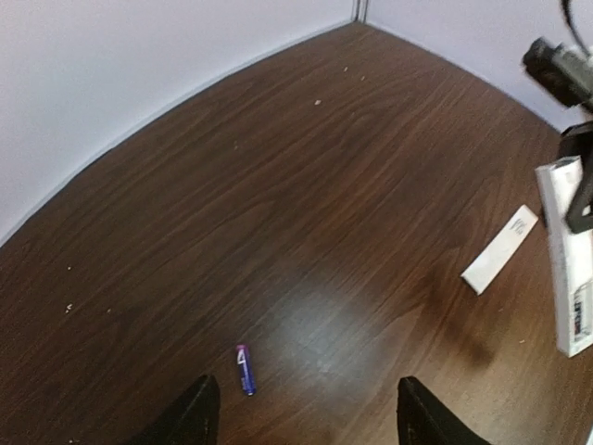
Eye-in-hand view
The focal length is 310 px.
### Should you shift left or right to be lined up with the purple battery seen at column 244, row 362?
left

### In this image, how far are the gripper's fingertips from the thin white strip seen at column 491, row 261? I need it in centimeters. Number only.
28.8

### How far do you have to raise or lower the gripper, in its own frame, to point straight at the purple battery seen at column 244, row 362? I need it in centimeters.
down by 11.2

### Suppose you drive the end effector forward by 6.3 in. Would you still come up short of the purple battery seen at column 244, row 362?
No

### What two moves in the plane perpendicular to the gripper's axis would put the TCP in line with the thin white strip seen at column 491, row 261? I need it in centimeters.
right by 20.0, down by 6.5

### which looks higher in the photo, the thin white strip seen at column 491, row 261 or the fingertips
The thin white strip seen at column 491, row 261

